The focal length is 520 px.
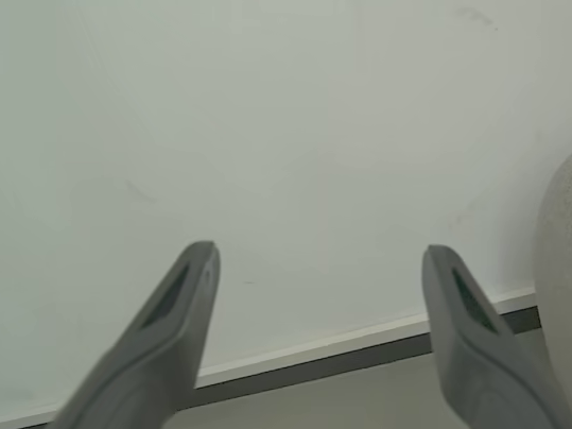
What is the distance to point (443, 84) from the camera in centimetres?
54.0

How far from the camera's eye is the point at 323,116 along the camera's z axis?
57.3 cm

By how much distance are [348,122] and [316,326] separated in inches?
12.07

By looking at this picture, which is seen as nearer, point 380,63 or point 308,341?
point 380,63

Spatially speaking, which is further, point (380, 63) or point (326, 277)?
point (326, 277)

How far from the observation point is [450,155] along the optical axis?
579 millimetres

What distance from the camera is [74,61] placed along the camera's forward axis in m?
0.57

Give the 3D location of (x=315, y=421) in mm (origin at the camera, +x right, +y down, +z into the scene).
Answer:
(42, 292, 718)

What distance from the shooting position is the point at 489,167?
58.0 cm

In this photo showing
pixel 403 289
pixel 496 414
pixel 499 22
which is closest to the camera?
pixel 496 414

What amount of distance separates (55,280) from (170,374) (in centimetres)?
72.0

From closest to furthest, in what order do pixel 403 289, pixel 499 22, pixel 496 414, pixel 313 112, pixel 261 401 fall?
1. pixel 496 414
2. pixel 499 22
3. pixel 313 112
4. pixel 403 289
5. pixel 261 401

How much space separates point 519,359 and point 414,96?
510mm

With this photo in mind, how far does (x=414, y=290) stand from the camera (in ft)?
2.24

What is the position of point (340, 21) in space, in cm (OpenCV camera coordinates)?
(5.5, -19.5, 52.2)

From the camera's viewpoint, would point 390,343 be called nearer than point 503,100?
No

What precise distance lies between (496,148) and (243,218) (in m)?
0.31

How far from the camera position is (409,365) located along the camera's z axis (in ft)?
2.39

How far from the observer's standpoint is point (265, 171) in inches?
24.23

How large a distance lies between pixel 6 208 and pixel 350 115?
0.45 m

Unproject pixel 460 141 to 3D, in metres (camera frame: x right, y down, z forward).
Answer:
(0.196, -0.082, 0.570)

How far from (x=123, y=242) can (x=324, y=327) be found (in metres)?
0.30

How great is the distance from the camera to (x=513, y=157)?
57.2cm
